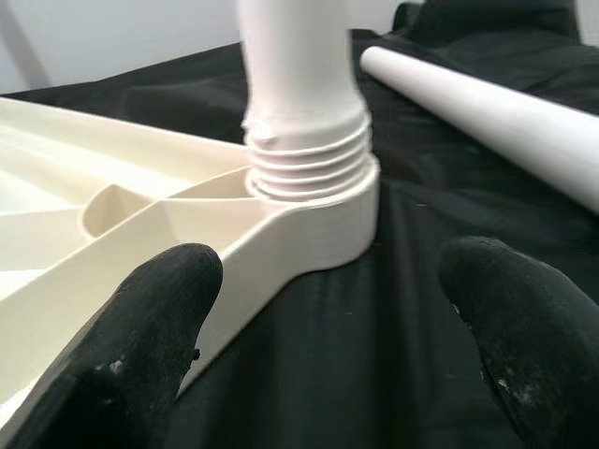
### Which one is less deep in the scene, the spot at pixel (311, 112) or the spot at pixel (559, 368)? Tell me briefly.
The spot at pixel (559, 368) is closer to the camera.

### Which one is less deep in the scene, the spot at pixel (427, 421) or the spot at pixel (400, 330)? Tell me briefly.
The spot at pixel (427, 421) is closer to the camera.

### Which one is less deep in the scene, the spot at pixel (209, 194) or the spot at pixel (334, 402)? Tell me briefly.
The spot at pixel (334, 402) is closer to the camera.

